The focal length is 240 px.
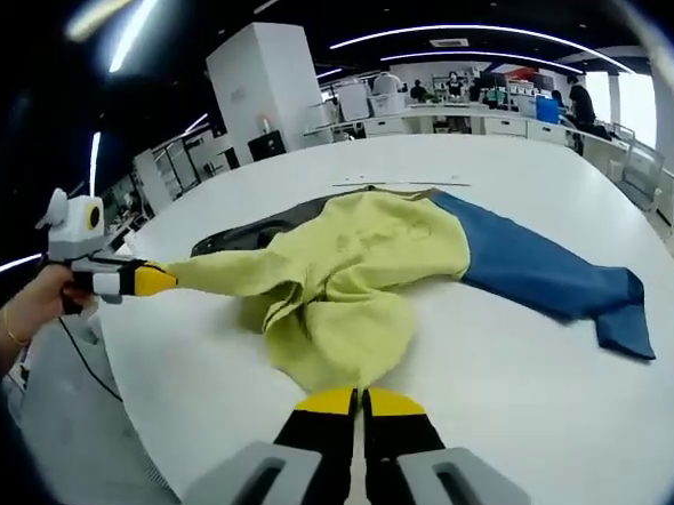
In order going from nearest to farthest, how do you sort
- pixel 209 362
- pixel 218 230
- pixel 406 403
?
pixel 406 403, pixel 209 362, pixel 218 230

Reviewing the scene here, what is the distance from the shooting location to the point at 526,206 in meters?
0.290

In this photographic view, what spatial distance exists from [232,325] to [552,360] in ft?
1.040

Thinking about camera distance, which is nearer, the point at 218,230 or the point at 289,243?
the point at 289,243

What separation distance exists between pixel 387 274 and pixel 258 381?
0.500 feet

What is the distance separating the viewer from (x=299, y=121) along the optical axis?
2.687 metres

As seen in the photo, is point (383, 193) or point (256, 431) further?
point (383, 193)

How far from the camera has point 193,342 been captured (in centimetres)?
24.4

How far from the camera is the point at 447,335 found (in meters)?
0.172

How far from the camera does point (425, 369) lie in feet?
0.505

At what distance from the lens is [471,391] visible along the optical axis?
0.127 m

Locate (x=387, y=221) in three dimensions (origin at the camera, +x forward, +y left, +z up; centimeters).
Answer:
(32.0, -6.8, 4.3)

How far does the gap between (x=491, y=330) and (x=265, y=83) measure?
3.108 m

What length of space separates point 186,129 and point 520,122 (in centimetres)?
674.2

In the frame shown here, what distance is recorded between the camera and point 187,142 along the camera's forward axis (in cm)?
498.4

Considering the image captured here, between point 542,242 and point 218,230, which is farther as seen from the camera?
point 218,230

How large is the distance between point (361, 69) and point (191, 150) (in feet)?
15.583

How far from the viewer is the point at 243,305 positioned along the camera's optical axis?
27.3cm

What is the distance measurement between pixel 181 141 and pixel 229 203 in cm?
635.5

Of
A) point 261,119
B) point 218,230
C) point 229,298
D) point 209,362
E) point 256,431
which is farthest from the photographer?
point 261,119

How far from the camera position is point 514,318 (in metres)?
0.160

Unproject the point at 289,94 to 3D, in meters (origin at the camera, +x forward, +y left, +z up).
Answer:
(2.495, 0.616, 1.979)

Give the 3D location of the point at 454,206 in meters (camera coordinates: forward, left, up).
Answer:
(0.325, -0.172, 0.072)
